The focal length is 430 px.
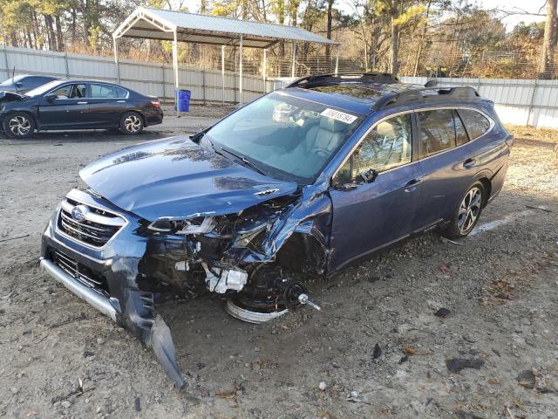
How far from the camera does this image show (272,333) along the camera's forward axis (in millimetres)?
3395

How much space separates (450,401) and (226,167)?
2.35 m

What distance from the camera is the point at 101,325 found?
10.7ft

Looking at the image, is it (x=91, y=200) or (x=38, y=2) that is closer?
(x=91, y=200)

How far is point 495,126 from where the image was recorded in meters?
5.52

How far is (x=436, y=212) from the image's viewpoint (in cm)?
459

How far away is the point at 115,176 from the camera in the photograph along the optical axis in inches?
129

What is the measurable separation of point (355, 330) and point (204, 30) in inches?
713

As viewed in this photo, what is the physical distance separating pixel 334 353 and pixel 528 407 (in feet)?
4.30

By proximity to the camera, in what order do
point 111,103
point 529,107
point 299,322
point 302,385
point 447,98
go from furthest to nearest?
point 529,107 > point 111,103 > point 447,98 > point 299,322 > point 302,385

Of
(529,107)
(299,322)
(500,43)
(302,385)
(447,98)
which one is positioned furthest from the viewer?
(500,43)

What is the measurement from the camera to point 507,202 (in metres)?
7.26

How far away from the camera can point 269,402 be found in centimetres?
272

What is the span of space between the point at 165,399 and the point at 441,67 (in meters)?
26.0

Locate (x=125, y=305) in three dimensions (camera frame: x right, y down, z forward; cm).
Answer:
(-100, 63, 280)

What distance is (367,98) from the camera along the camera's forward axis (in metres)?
4.12

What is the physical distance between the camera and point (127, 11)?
126 feet

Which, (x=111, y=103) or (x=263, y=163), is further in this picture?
(x=111, y=103)

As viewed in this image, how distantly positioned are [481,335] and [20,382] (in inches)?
134

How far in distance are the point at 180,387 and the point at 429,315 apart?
7.45ft

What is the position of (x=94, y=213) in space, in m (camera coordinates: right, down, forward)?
(-1.29, 0.03, 3.02)

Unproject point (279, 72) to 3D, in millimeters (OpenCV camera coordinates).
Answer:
(29, -9037, 28484)

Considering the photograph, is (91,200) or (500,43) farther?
(500,43)
